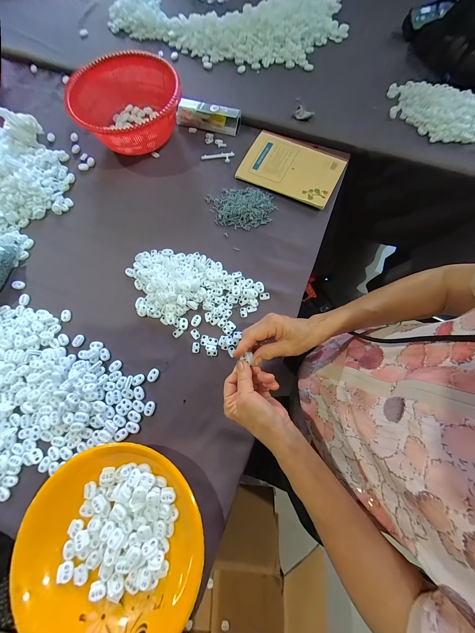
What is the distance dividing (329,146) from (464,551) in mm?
656

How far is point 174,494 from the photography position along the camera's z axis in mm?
307

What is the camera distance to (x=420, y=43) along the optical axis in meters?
0.542

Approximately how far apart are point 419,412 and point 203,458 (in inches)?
11.33

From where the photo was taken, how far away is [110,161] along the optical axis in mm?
519

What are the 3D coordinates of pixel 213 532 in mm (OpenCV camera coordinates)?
(-33, 300, 301)

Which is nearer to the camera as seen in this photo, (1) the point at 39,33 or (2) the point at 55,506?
(2) the point at 55,506

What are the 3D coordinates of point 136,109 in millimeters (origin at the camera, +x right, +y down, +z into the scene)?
(-254, -519, 543)

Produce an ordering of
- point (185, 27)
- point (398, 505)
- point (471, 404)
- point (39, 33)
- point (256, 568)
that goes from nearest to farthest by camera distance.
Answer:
point (471, 404) → point (398, 505) → point (256, 568) → point (185, 27) → point (39, 33)

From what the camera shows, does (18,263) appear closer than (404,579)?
No

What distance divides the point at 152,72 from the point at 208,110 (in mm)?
142

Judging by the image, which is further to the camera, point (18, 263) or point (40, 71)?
point (40, 71)

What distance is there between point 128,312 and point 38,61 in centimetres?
83.9

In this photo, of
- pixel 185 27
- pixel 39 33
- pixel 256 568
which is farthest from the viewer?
pixel 39 33

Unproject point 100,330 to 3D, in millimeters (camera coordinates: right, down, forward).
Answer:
(-255, 27, 404)

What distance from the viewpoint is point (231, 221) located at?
1.495 ft

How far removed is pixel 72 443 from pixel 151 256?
348 mm

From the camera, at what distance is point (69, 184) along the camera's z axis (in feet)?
1.637

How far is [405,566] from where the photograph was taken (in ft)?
0.710

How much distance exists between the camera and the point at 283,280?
1.362 feet

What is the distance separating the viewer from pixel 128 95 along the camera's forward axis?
540 mm

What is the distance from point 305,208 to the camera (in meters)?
0.463

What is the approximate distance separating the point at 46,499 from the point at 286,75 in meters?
1.006
